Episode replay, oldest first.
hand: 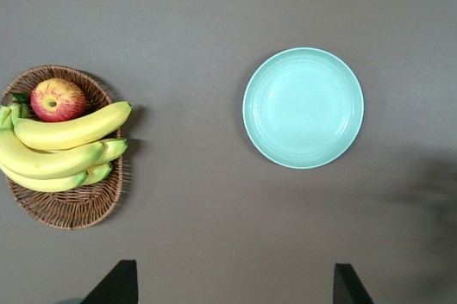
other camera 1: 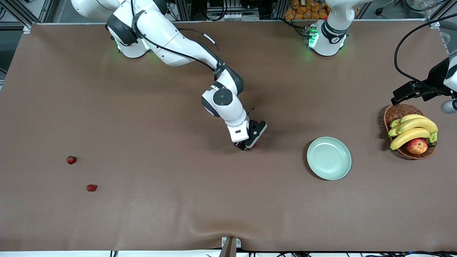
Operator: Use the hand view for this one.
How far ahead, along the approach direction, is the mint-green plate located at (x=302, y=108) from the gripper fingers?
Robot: 41.8 centimetres
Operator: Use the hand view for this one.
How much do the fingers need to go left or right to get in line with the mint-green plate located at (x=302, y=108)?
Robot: right by 8.8 centimetres
